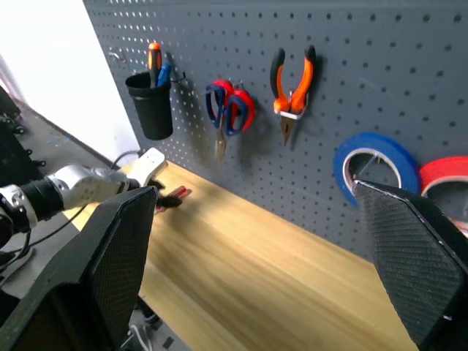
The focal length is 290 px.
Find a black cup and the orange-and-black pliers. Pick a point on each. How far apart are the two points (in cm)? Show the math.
Black cup: at (151, 102), depth ~ 51.9 cm
Orange-and-black pliers: at (295, 105), depth ~ 38.1 cm
Gap across the image ~ 23.1 cm
Depth gap = 51.9 - 38.1 = 13.8 cm
Straight-line distance = sqrt(gap across the image**2 + depth gap**2) = sqrt(23.1**2 + 13.8**2) = 26.9 cm
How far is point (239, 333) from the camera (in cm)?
44.0
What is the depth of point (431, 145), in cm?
31.5
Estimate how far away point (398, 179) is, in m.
0.36
